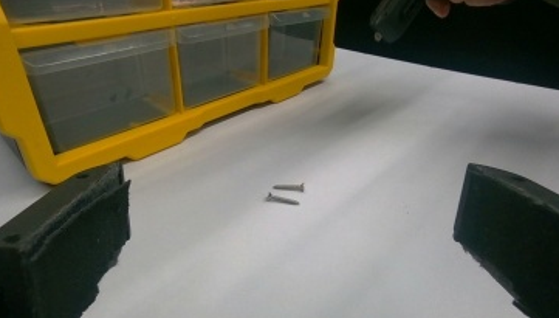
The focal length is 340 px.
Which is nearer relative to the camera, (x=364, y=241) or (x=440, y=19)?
(x=364, y=241)

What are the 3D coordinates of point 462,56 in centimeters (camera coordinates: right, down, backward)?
(28.6, -16.1, -53.8)

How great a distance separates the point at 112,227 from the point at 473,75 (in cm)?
58.7

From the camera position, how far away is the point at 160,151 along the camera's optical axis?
310 mm

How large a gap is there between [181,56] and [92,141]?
0.358 ft

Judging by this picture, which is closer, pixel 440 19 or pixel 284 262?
pixel 284 262

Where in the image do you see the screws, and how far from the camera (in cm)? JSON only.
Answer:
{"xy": [284, 200], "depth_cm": 25.7}

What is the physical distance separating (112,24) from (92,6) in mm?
17

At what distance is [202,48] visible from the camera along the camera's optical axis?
319mm

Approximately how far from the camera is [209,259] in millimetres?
205

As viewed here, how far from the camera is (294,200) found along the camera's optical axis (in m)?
0.26

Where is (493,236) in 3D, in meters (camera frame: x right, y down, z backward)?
(0.040, 0.015, -0.066)

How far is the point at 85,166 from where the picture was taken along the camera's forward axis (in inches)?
10.35

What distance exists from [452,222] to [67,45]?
0.30 m

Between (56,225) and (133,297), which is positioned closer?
(56,225)

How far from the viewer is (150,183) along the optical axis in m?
0.27

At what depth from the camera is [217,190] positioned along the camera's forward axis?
0.27 m

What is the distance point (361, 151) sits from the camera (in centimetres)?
32.7
